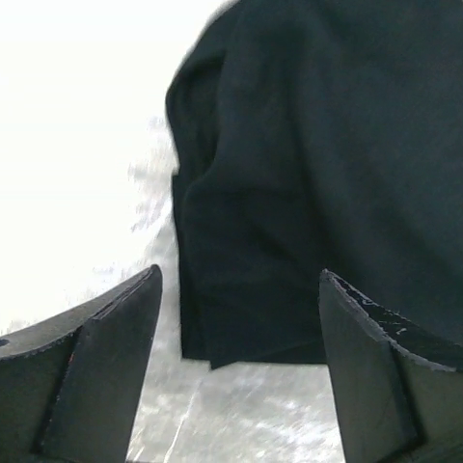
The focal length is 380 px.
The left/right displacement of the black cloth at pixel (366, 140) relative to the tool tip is 0.057 meters right.
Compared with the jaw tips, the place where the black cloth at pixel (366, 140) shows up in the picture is higher.
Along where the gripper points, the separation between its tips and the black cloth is 0.064 meters.
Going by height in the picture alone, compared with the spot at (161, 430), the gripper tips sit higher.
